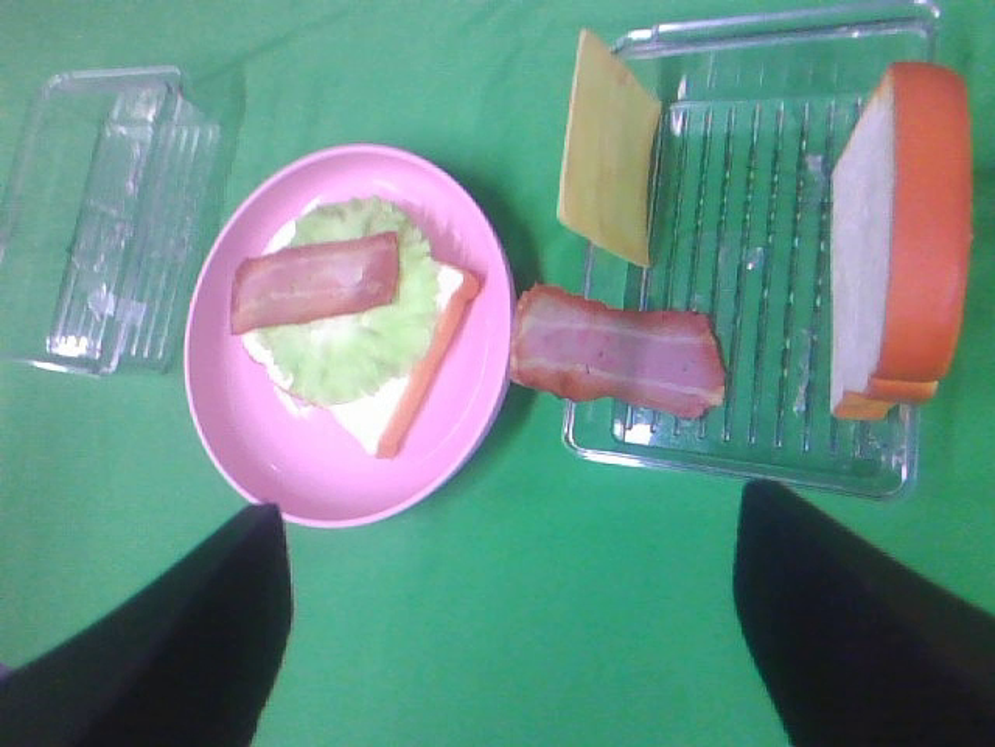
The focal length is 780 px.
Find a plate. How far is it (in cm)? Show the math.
Location: (288, 458)
Endpoints: (334, 524), (362, 145)
Size in the image = sqrt((362 - 334)^2 + (524 - 145)^2) = 380 px
Actual size ≈ 20.0 cm
Distance from the camera = focal length * actual size / size in the image = 780 * 20.0 / 380 = 41.1 cm
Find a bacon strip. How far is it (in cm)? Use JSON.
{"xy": [579, 349], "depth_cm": 32.9}
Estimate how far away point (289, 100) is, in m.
0.49
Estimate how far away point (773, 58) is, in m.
0.37
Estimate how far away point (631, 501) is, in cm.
36.3
